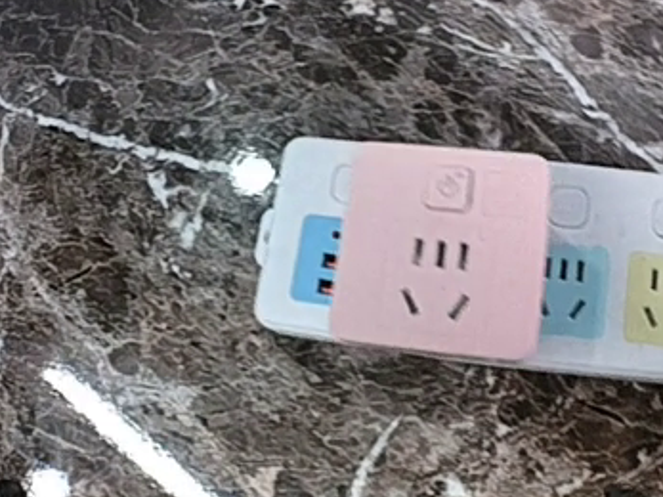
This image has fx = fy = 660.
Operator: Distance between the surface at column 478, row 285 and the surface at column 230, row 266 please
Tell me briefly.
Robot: About 140 millimeters.
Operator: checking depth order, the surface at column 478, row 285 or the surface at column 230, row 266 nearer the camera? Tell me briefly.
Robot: The surface at column 478, row 285 is the nearer one.
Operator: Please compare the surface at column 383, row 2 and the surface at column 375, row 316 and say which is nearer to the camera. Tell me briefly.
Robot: Should be the surface at column 375, row 316.
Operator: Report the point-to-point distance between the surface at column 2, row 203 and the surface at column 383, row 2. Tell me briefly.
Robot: It's about 225 millimeters.
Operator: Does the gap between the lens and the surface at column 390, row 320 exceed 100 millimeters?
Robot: Yes
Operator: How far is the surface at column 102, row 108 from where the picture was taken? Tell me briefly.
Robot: Depth: 321 millimeters.
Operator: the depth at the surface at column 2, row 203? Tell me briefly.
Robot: It's roughly 322 millimeters from the lens.
